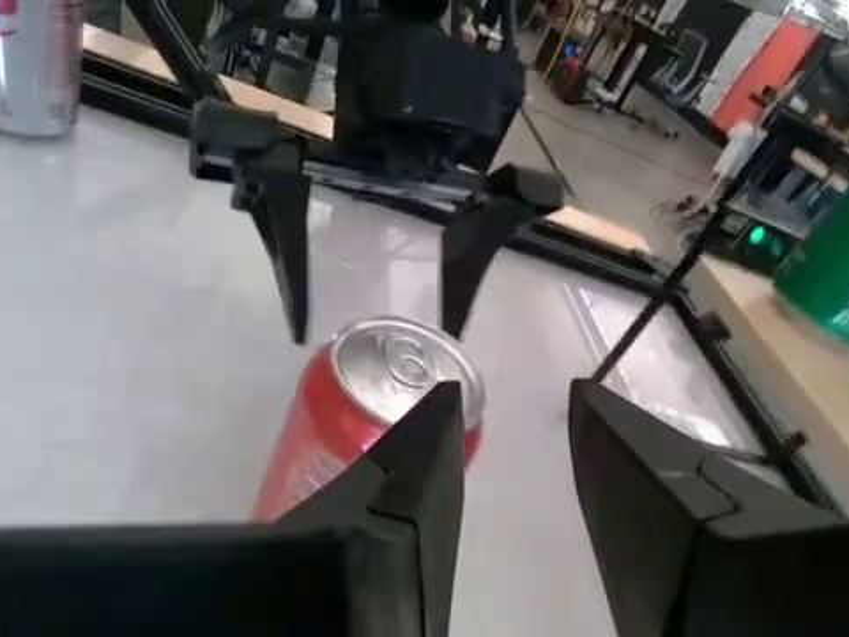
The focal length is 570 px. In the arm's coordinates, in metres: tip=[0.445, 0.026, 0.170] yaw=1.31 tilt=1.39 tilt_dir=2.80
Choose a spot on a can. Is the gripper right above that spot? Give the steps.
Can: at (363, 425)
Going straight down, the gripper lands: below the image
Offset right in the image: about -0.021 m
Offset up in the image: about 0.041 m
Image right, in the arm's axes = (cos(yaw), sin(yaw)) = (cos(1.31), sin(1.31)) = (0.258, 0.966)
Image up, in the arm's axes = (-sin(yaw), cos(yaw)) = (-0.966, 0.258)
Move = offset right * image right + offset up * image up = -0.021 * (0.258, 0.966) + 0.041 * (-0.966, 0.258) = (-0.045, -0.010) m
Target = tip + move = (0.445, 0.026) + (-0.045, -0.010) = (0.400, 0.016) m
Distance to move = sqrt((-0.045)^2 + (-0.010)^2) = 0.046 m
Lined up (within 0.02 m)? 0.046 >= 0.02, so no
